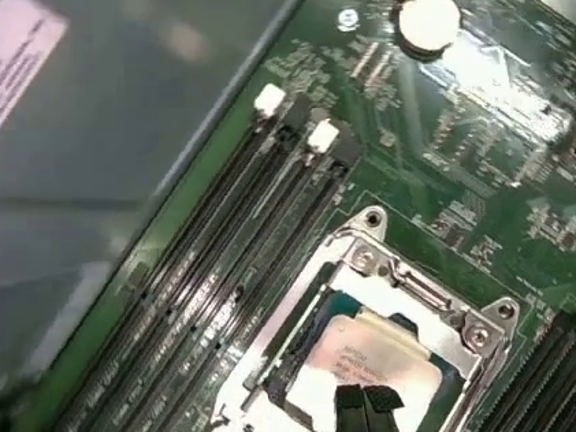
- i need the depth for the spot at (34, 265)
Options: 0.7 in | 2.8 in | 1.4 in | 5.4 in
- 5.4 in
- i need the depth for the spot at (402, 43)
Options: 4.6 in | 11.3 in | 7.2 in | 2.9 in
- 7.2 in
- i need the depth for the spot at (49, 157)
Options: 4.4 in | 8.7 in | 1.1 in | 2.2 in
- 4.4 in
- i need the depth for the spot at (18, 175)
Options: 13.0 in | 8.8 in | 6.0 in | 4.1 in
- 4.1 in
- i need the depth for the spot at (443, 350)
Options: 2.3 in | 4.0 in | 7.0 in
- 7.0 in
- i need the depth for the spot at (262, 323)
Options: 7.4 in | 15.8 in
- 7.4 in
